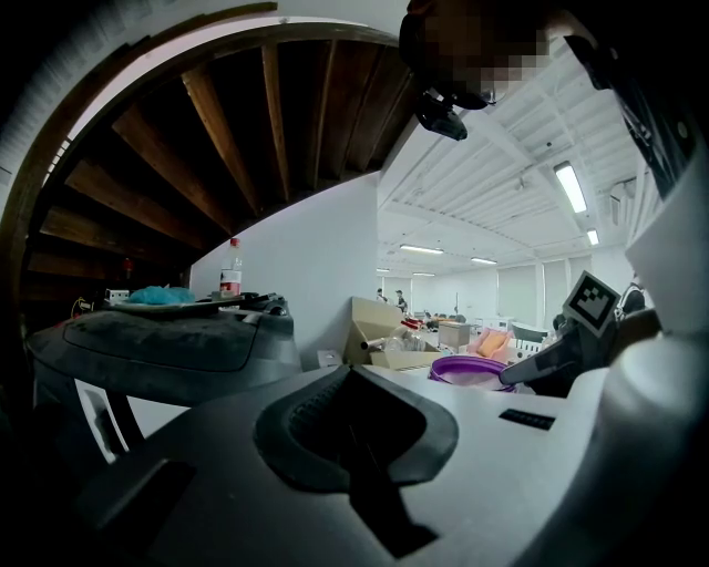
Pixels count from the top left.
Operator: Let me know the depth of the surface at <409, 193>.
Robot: 2130 millimeters.
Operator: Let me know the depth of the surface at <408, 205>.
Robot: 2414 millimeters.
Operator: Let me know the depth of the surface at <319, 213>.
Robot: 1444 millimeters.
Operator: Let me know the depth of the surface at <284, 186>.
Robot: 1075 millimeters.
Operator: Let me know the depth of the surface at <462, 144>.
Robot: 1155 millimeters.
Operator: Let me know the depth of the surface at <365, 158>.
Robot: 1312 millimeters.
